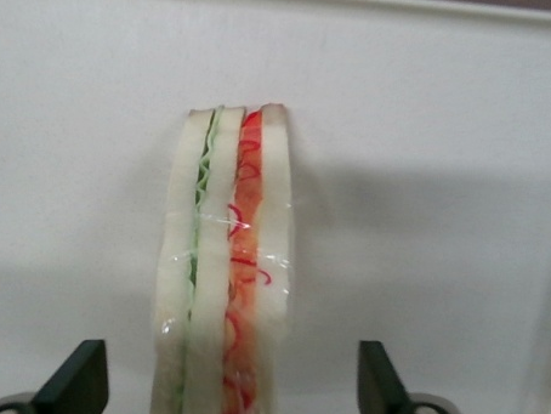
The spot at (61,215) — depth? Looks like 24 centimeters.
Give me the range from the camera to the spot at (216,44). The spot at (216,44) sits about 22 centimeters away.
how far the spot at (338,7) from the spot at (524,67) I'd say 9 centimeters.
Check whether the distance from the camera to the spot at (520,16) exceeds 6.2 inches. yes
